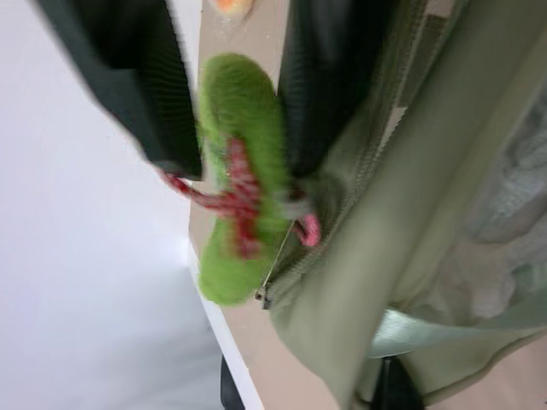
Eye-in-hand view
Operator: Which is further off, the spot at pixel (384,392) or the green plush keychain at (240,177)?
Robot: the spot at pixel (384,392)
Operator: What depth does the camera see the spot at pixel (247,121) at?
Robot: roughly 82 mm
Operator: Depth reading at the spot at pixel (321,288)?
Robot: roughly 93 mm
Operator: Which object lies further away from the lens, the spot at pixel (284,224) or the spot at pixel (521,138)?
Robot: the spot at pixel (521,138)
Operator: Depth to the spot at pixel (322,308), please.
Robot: roughly 93 mm
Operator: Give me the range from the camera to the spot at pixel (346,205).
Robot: roughly 84 mm
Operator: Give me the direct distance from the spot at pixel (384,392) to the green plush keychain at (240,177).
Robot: roughly 108 mm
